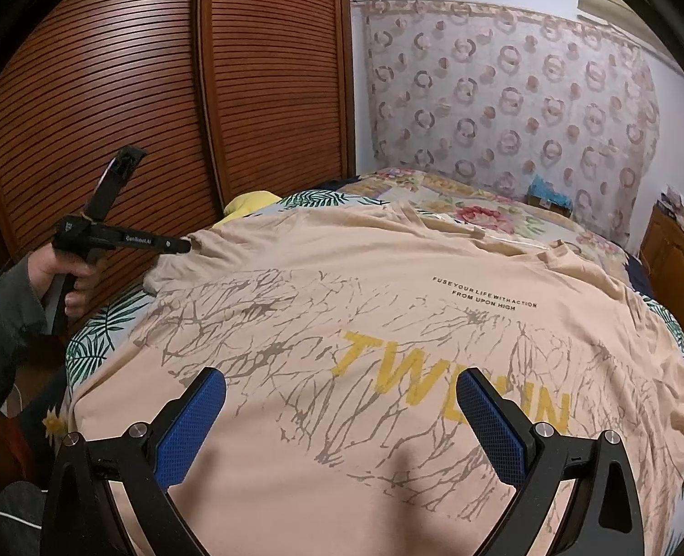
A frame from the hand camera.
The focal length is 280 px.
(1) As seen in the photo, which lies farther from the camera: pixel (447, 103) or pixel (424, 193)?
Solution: pixel (447, 103)
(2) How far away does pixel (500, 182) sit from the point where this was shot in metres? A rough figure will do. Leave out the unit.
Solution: 1.7
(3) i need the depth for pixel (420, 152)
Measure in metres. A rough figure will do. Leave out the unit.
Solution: 2.0
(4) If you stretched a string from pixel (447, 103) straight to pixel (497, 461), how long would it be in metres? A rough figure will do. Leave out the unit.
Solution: 2.1
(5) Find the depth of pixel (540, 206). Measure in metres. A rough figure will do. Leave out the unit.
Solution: 1.4
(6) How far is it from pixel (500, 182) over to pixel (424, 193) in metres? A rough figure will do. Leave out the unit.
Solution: 0.9
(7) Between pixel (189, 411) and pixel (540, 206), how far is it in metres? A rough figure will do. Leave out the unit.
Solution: 1.9
